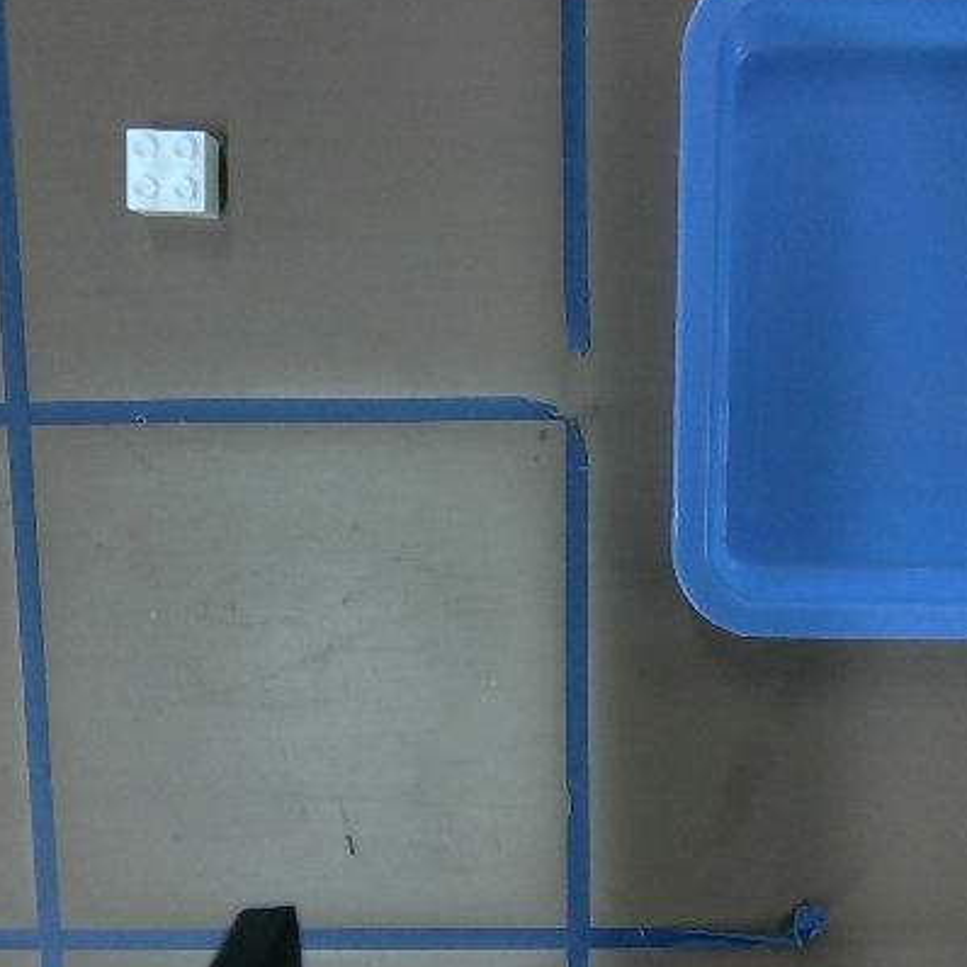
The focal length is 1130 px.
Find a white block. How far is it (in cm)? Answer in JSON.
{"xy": [171, 166], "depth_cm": 45.4}
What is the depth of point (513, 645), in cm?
49.6
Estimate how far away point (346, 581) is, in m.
0.493
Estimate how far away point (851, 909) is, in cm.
50.9
